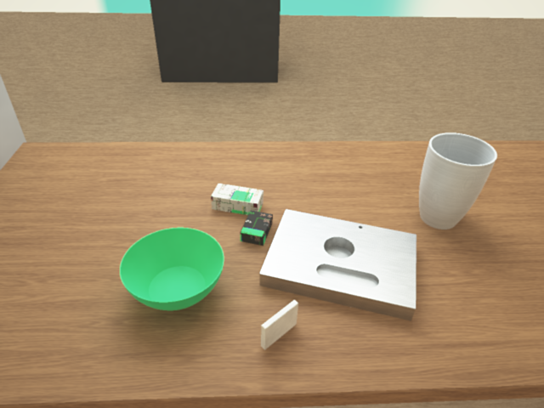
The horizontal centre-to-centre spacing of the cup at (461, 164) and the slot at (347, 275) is 24.8 centimeters.
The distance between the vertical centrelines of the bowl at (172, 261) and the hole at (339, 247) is 24.5 centimeters.
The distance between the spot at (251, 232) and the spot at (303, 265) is 10.9 centimeters.
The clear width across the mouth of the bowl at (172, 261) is 13.5 centimeters.
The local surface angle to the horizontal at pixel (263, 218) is 0°.
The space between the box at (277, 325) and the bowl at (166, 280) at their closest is 8.3 centimeters.
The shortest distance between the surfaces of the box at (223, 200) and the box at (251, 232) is 0.9 centimeters.
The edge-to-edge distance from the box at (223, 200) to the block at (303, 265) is 4.8 centimeters.
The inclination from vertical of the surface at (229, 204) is 0°.
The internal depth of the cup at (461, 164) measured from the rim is 13.9 centimeters.
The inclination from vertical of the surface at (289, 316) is 1°.
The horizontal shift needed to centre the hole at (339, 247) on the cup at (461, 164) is 21.9 centimeters.
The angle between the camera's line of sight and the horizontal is 38°.
